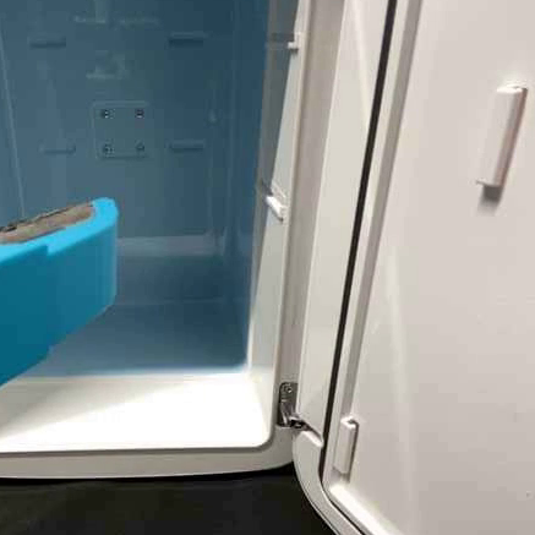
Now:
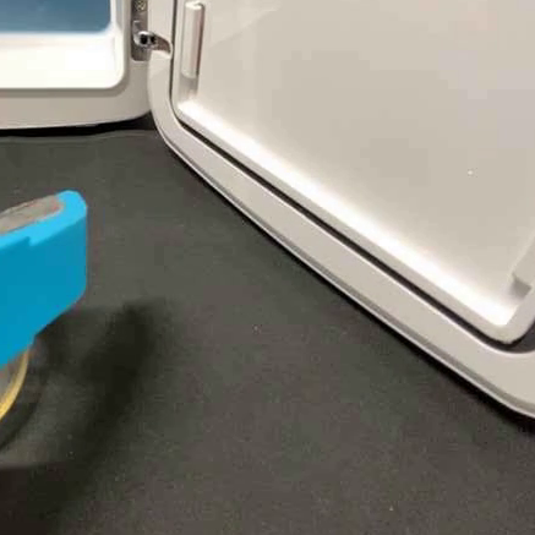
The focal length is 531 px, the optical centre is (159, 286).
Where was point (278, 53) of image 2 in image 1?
[443, 503]
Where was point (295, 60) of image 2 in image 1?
[464, 519]
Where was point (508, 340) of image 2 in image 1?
out of view
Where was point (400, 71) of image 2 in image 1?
out of view
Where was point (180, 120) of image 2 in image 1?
[332, 501]
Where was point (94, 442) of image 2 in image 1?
out of view
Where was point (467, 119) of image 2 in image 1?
out of view
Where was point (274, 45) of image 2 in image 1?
[439, 494]
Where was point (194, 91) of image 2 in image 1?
[345, 479]
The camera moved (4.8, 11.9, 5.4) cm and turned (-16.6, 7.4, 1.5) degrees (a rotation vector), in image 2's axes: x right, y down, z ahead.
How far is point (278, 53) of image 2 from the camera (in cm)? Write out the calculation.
In image 1: (443, 503)
Lens distortion: small
Corrected for the turn = (443, 503) rotated by (16.6, -7.4, -1.5) degrees = (348, 326)
Parallax in y = 326 - 53 = 273 px
Pixels from centre = 326 - 286 = 40 px
Depth = (focal length * move down - pixels from centre * move ahead) / parallax = (531 * 11.9 - 40 * 5.4) / 273 = (6318.9 - 216) / 273 = 6102.9 / 273 = 22.4 cm
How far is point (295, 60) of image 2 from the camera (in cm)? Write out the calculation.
In image 1: (464, 519)
Lens distortion: small
Corrected for the turn = (464, 519) rotated by (16.6, -7.4, -1.5) degrees = (364, 338)
Parallax in y = 338 - 60 = 278 px
Pixels from centre = 338 - 286 = 52 px
Depth = (focal length * move down - pixels from centre * move ahead) / parallax = (531 * 11.9 - 52 * 5.4) / 278 = (6318.9 - 280.8) / 278 = 6038.1 / 278 = 21.7 cm
